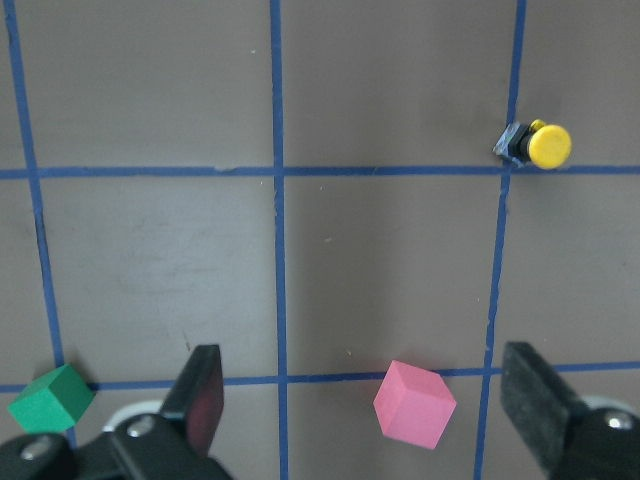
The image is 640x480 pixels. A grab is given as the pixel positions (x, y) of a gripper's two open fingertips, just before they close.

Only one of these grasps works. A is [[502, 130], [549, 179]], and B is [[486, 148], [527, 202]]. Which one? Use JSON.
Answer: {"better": "A", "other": "misses"}

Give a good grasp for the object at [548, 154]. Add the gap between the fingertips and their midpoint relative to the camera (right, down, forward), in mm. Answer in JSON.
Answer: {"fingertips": [[531, 177], [541, 113]], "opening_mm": 59, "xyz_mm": [197, -88, 442]}

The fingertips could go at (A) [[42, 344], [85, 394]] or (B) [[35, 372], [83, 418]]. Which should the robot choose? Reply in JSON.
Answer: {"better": "B", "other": "finger_hits_object"}

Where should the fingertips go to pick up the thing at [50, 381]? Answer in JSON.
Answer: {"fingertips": [[23, 375], [91, 419]]}

